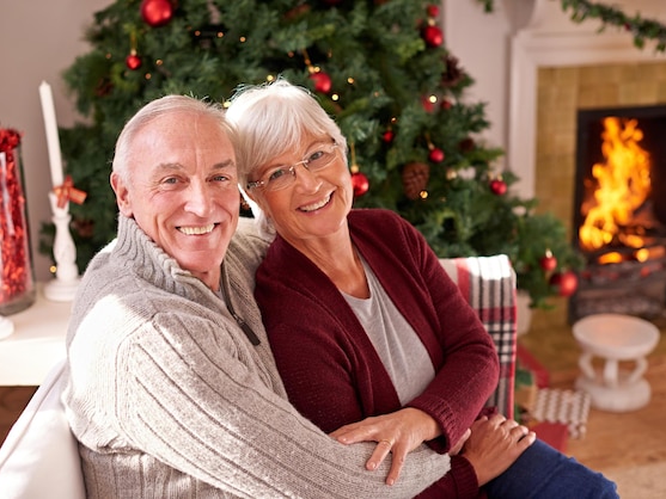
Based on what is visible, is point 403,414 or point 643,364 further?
point 643,364

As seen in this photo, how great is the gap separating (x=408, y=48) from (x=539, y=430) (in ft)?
4.24

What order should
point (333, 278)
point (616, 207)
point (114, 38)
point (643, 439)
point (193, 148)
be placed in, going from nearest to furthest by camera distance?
point (193, 148), point (333, 278), point (114, 38), point (643, 439), point (616, 207)

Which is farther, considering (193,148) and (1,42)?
(1,42)

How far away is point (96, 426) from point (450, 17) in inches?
87.1

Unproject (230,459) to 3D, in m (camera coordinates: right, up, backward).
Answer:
(-0.15, -0.30, -1.20)

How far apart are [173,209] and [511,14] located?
2.13m

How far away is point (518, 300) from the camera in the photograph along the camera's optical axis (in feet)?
10.6

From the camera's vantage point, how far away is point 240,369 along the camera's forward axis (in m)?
1.23

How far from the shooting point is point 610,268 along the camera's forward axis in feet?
11.4

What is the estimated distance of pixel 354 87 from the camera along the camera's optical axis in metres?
2.27

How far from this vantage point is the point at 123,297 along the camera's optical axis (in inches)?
48.2

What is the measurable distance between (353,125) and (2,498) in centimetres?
131

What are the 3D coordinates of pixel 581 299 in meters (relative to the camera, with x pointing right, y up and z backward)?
(1.05, -0.21, -3.55)

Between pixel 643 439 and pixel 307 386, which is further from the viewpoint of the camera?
pixel 643 439

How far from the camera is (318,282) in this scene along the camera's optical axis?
5.05ft

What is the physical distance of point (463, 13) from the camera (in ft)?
9.92

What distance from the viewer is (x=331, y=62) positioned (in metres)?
2.26

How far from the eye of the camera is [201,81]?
6.96 ft

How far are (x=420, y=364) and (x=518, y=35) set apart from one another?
1.87 metres

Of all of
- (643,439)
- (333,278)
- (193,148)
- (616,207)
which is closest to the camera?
(193,148)

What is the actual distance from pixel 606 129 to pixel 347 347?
7.70 ft

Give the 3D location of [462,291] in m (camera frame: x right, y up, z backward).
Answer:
(0.28, -0.09, -1.84)
